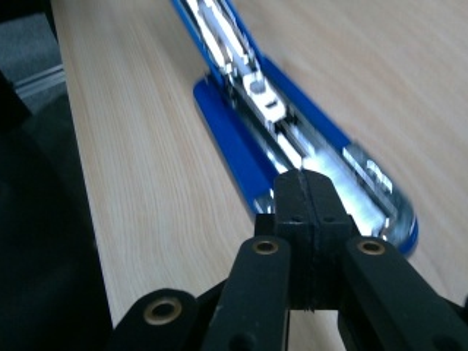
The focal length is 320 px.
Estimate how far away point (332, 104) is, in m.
0.17
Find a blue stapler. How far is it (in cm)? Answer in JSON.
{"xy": [277, 135], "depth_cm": 14.0}
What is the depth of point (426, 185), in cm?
14.3
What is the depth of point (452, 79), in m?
0.17
